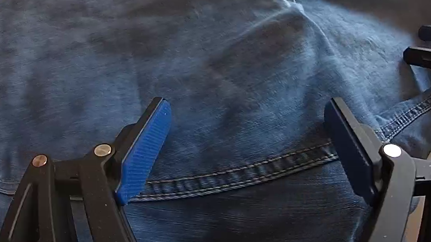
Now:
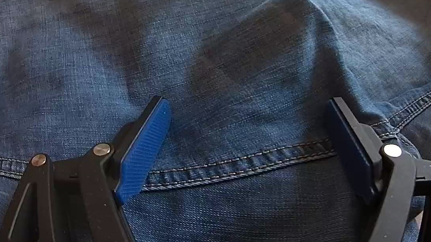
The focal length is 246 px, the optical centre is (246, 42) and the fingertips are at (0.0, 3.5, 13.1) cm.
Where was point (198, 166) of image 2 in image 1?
[208, 174]
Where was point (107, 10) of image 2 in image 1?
[119, 39]
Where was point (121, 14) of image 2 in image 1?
[133, 43]
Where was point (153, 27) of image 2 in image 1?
[164, 55]
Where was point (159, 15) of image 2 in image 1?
[169, 44]
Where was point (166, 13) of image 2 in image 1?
[175, 42]
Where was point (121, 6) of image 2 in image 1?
[132, 35]
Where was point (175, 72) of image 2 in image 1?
[184, 86]
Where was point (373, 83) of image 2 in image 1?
[365, 98]
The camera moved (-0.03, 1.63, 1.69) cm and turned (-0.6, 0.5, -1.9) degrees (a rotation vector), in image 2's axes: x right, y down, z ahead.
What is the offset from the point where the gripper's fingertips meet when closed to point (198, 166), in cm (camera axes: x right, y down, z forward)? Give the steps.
In image 1: (208, 174)
Lens distortion: too large to triangulate
Depth by eye ≈ 9.8 cm
Right of the camera ≈ -2.1 cm
Down from the camera ≈ 5.6 cm
From the fingertips = (right, down, depth) - fingertips = (-2.1, 5.6, 9.8) - (0.0, 3.5, 13.1) = (-2.1, 2.1, -3.3) cm
Would closing now pinch that exact spot? maybe
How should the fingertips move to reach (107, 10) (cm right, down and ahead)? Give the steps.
In image 1: (119, 39)
Lens distortion: too large to triangulate
Depth by eye ≈ 13.6 cm
Right of the camera ≈ -8.8 cm
Down from the camera ≈ -2.0 cm
From the fingertips = (right, down, depth) - fingertips = (-8.8, -2.0, 13.6) - (0.0, 3.5, 13.1) = (-8.8, -5.5, 0.5) cm
Would closing now pinch that exact spot? no
